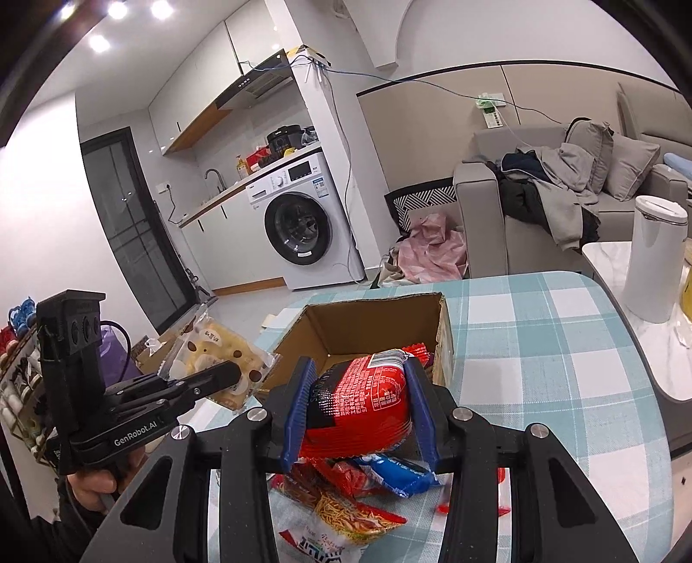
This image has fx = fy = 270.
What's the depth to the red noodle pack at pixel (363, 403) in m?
around 0.090 m
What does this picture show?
A gripper holds a packaged item above a table with a cardboard box and other packets, in a home with a sofa and a washing machine.
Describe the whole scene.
In the foreground, black grippers hold packaged items over a table with a checked cloth, where an open cardboard box and more colourful packets sit. Behind it are a grey sofa with clothes and cushions on it, and a kitchen area with white cabinets and a washing machine. A dark-framed door and a rack of shoes are on the left.
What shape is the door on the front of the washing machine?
Round
